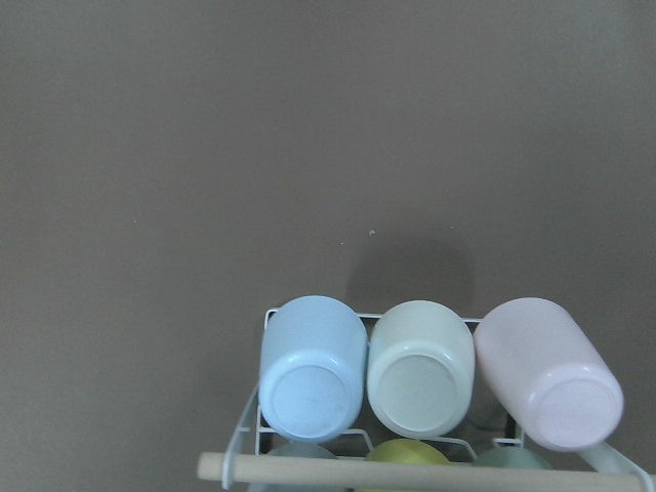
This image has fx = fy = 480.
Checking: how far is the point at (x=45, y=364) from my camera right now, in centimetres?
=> 41.8 centimetres
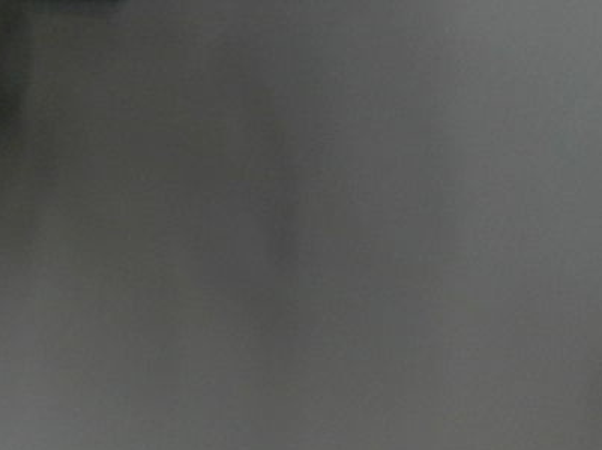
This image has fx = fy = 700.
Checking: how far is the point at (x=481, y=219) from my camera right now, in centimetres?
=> 27.5 centimetres
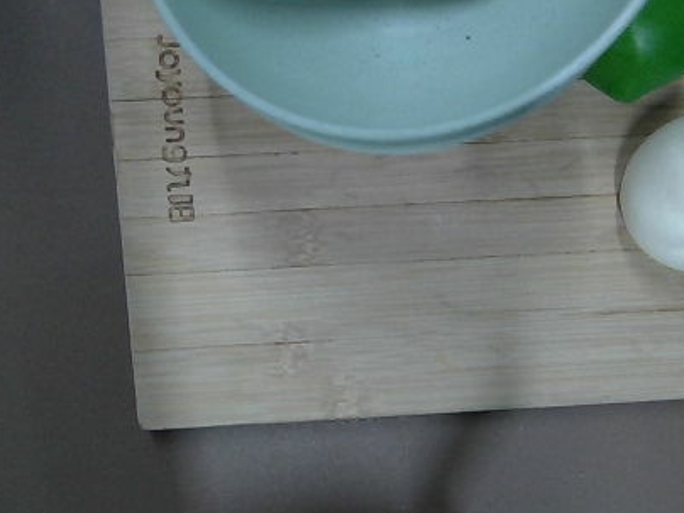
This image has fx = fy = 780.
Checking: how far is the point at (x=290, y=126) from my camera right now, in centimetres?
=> 19.2 centimetres
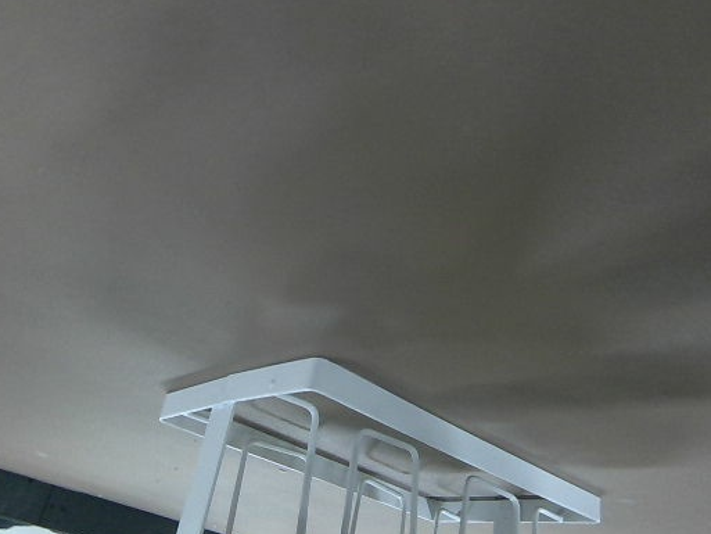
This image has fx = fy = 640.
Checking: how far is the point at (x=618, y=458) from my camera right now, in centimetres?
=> 30.9 centimetres
